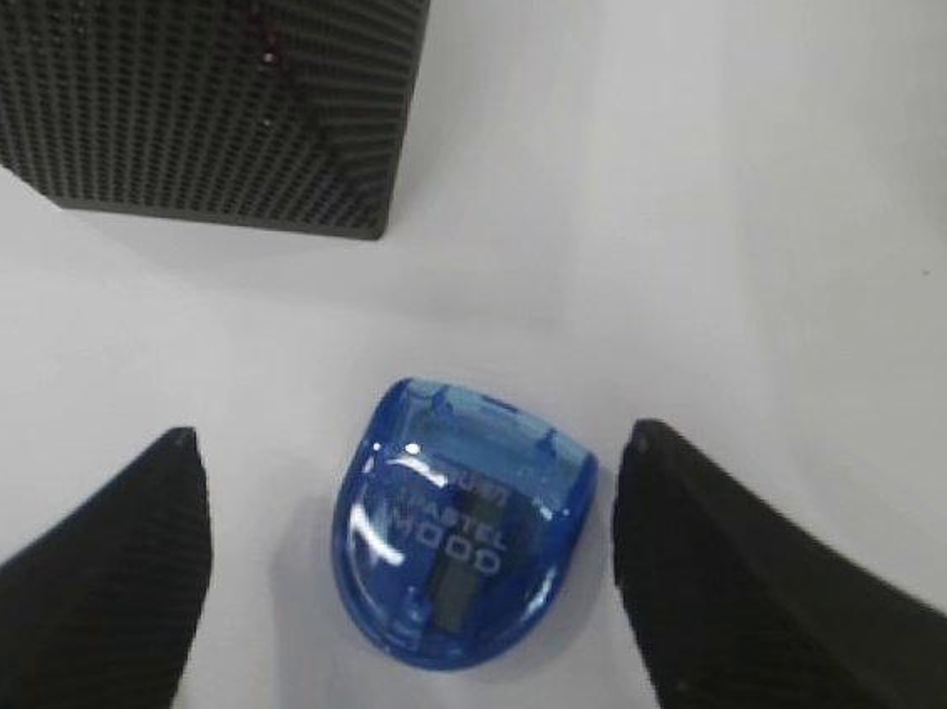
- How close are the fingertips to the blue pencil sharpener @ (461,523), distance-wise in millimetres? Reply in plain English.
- About 15 mm from the blue pencil sharpener @ (461,523).
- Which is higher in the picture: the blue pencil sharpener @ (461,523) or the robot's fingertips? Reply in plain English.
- The robot's fingertips are higher in the picture.
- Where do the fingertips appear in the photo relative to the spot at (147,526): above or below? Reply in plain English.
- In the photo, the fingertips are above the spot at (147,526).
